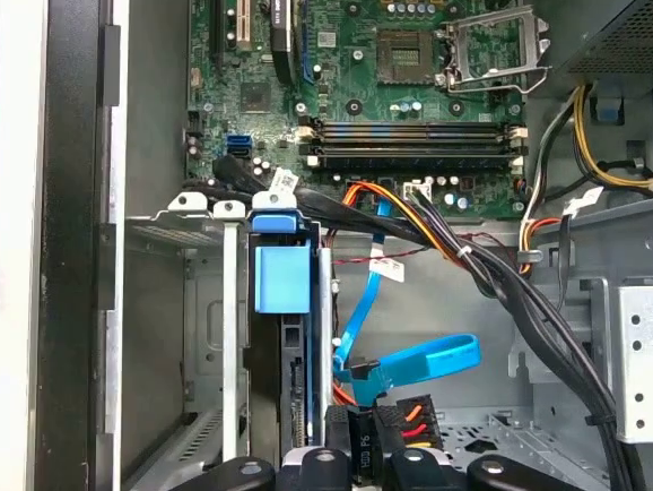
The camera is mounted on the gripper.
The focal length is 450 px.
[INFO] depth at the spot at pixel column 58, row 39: 16.5 centimetres
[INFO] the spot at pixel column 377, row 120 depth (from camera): 32.6 centimetres
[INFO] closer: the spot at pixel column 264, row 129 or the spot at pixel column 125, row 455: the spot at pixel column 125, row 455
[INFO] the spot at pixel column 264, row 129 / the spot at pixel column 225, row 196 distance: 8.2 centimetres
